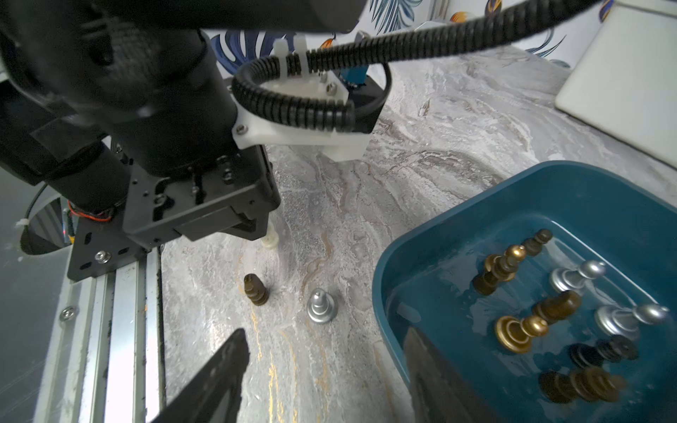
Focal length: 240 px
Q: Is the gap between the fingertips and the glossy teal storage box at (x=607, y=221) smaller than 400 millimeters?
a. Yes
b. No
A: a
